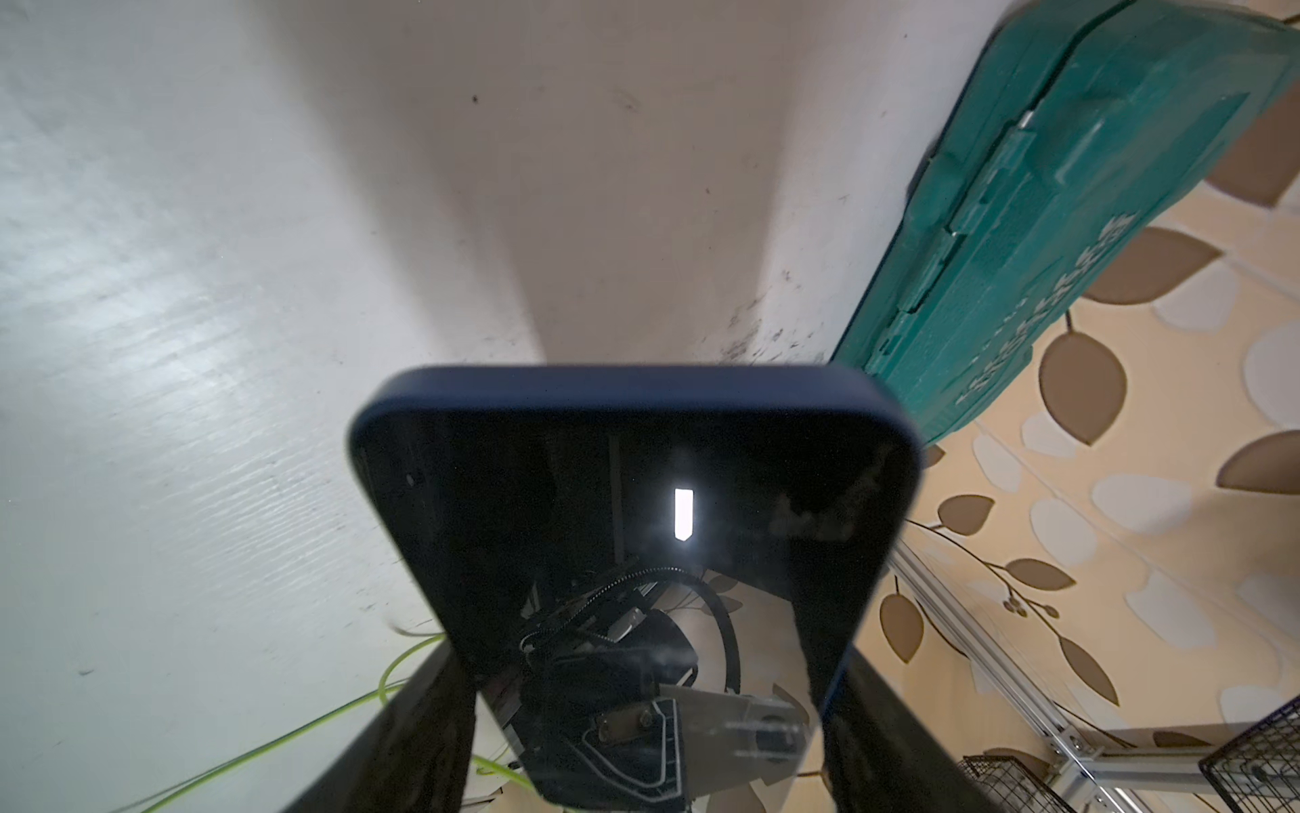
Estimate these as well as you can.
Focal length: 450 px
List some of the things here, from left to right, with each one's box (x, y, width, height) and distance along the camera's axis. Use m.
teal plastic tool case: [833, 0, 467, 442]; 0.146 m
metal rack frame: [890, 539, 327, 274]; 0.593 m

